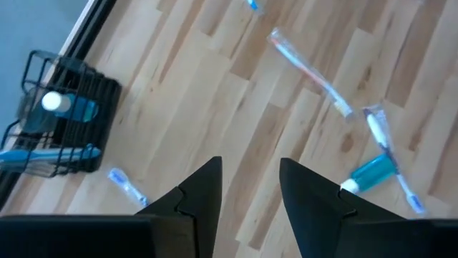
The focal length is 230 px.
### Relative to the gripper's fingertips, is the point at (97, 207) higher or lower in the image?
In the image, the point at (97, 207) appears lower than the gripper's fingertips.

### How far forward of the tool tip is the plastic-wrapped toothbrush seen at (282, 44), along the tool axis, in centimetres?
I'd say 33.8 centimetres.

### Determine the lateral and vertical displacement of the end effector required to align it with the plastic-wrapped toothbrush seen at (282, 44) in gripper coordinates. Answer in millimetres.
Go 80 millimetres right and 60 millimetres up.

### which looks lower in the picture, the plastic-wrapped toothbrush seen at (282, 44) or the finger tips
The finger tips are lower in the picture.

